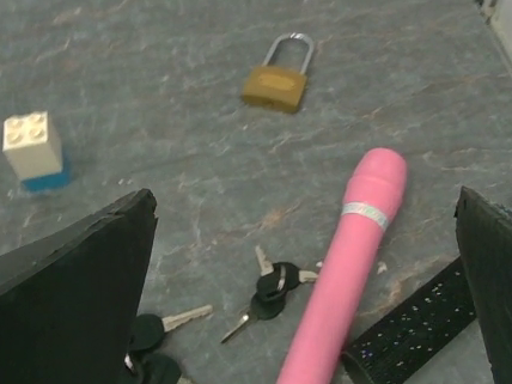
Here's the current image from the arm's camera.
- Measuring in pixels up from the bottom edge of the photo, is the black glittery tube @ x=401, y=342 at a greater height than the pink tube @ x=372, y=199?
- No.
- Suppose the image is rotated so its left edge becomes the top edge. Would the pink tube @ x=372, y=199 be below or above the key @ x=151, y=327?
- Below.
- Between the claim that the key @ x=151, y=327 is further left than the pink tube @ x=372, y=199 and the claim that the pink tube @ x=372, y=199 is further left than the key @ x=151, y=327, which is mistaken, the first claim or the second claim?
- The second claim.
